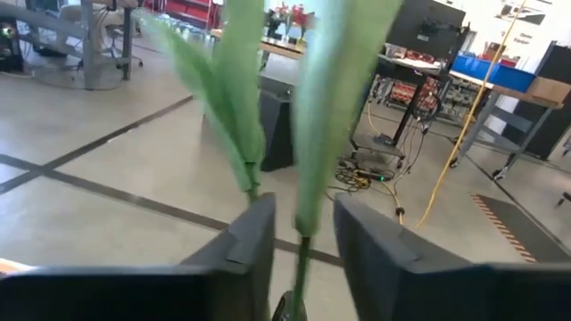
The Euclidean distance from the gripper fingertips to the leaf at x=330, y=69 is 2.0 in.
